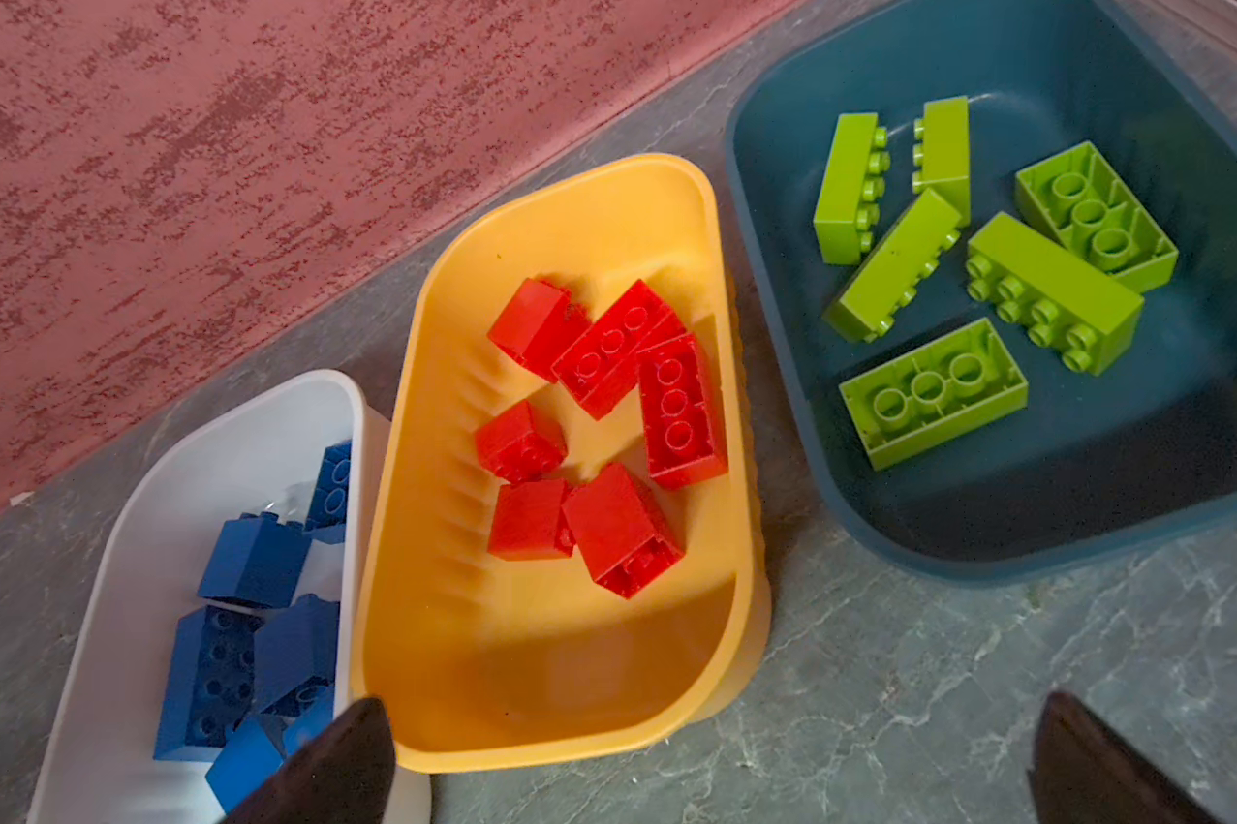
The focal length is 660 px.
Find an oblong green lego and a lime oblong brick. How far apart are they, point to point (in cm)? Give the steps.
Oblong green lego: pixel (923, 231), depth ≈ 28.1 cm
Lime oblong brick: pixel (1078, 203), depth ≈ 26.9 cm
Offset across the image ≈ 6.1 cm
Depth offset = 28.1 − 26.9 = 1.2 cm
Straight-line distance = √(offset across the image² + depth offset²) = √(6.1² + 1.2²) = 6.2 cm
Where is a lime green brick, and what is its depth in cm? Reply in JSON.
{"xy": [1072, 308], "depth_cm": 24.1}
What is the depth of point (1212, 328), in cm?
24.3
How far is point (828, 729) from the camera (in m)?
0.239
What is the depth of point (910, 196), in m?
0.328
